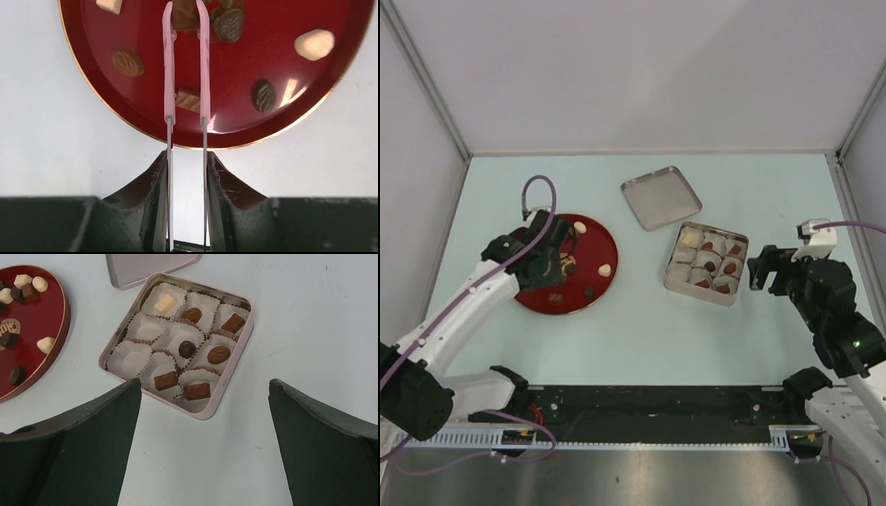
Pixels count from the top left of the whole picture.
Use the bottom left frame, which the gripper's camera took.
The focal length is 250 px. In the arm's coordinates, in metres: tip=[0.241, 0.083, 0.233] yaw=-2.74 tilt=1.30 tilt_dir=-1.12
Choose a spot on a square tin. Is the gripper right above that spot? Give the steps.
Square tin: pixel (215, 407)
Spot straight below the gripper: (235, 428)
Gap right in the image ≈ -0.025 m
Gap up in the image ≈ 0.027 m
Image right, in the arm's axes = (cos(yaw), sin(yaw)) = (cos(-2.74), sin(-2.74)) = (-0.920, -0.391)
Image up, in the arm's axes = (-sin(yaw), cos(yaw)) = (0.391, -0.920)
Move = gap right × image right + gap up × image up = -0.025 × (-0.920, -0.391) + 0.027 × (0.391, -0.920) = (0.034, -0.015) m
Goal = tip + move = (0.241, 0.083) + (0.034, -0.015) = (0.275, 0.068) m
Distance to move = √(0.034² + (-0.015)²) = 0.037 m
Lined up (within 0.02 m)? 0.037 ≥ 0.02, so no
